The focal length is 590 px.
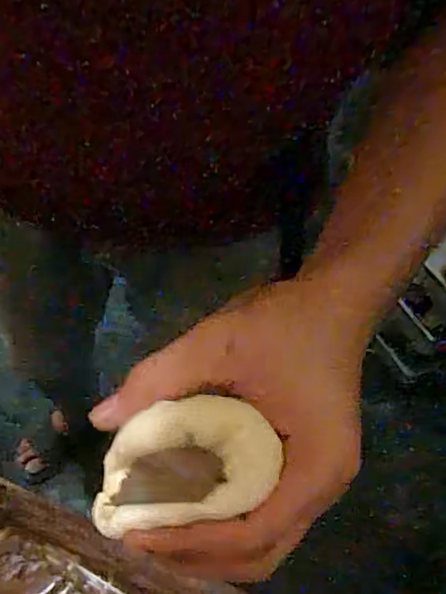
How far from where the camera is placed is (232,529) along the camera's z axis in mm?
208

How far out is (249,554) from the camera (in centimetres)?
20.7

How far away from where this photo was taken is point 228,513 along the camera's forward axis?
20.9 centimetres

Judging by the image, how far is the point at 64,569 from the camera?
44.2 cm

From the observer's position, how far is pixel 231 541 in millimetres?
207

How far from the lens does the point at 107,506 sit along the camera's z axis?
0.23 m

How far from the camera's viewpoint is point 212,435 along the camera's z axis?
0.722 feet

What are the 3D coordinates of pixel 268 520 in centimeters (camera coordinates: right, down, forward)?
(1.8, 8.4, 21.2)

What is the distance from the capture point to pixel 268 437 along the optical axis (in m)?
0.22

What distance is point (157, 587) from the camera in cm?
42.8
